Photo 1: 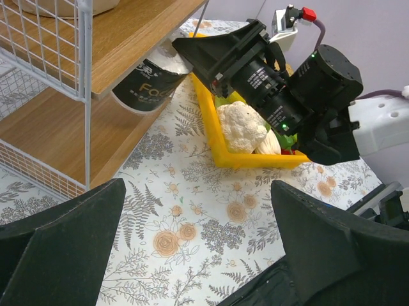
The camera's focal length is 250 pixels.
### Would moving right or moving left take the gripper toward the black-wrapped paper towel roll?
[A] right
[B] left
B

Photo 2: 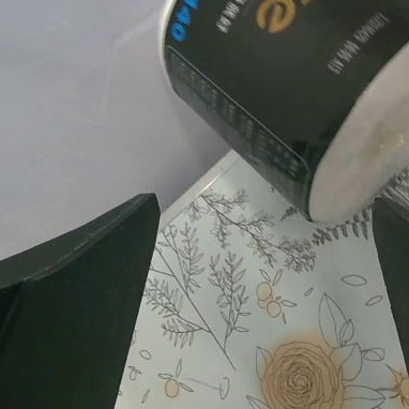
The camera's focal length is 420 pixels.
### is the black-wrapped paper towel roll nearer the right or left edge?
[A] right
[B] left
A

